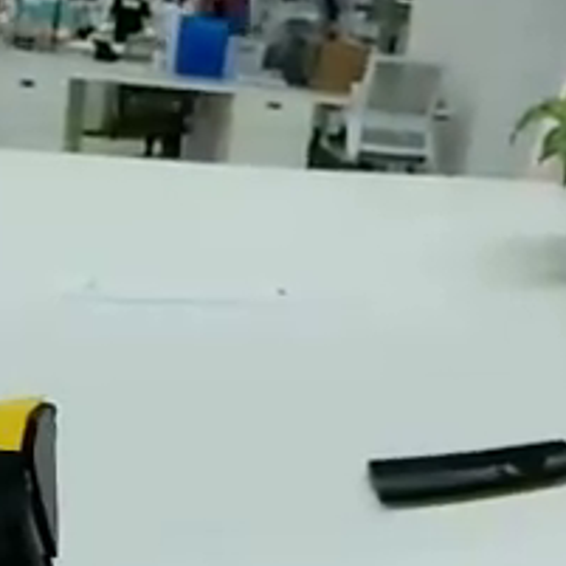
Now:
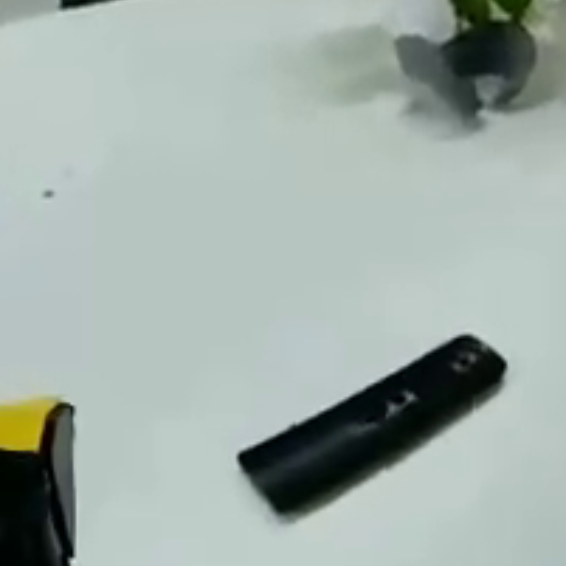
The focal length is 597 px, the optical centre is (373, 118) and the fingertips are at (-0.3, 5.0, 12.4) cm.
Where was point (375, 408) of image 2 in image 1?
[479, 464]
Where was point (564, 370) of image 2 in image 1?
out of view
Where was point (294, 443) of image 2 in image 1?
[412, 467]
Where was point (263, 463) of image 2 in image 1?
[384, 473]
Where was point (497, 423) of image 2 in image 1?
out of view
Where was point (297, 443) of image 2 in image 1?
[414, 468]
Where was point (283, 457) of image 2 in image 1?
[400, 474]
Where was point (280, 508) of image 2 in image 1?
[388, 504]
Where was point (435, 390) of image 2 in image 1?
[528, 467]
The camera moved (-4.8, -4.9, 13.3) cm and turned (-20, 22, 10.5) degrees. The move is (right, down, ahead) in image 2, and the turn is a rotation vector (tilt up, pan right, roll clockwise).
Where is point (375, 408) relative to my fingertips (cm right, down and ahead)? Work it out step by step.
Same point in image 1: (479, 464)
Lens distortion: too large to triangulate
Depth ≈ 26.5 cm
Right of the camera ≈ 0.1 cm
Down from the camera ≈ 14.1 cm
From the fingertips = (right, down, depth) - fingertips = (0.1, 14.1, 26.5) - (-0.3, 5.0, 12.4) = (0.4, 9.1, 14.1) cm
Between the fingers? no
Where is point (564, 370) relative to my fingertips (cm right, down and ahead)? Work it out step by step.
Same point in image 1: out of view, so can't triangulate
Depth ≈ 31.0 cm
Right of the camera ≈ 11.0 cm
Down from the camera ≈ 14.5 cm
From the fingertips = (right, down, depth) - fingertips = (11.0, 14.5, 31.0) - (-0.3, 5.0, 12.4) = (11.3, 9.5, 18.6) cm
Between the fingers? no
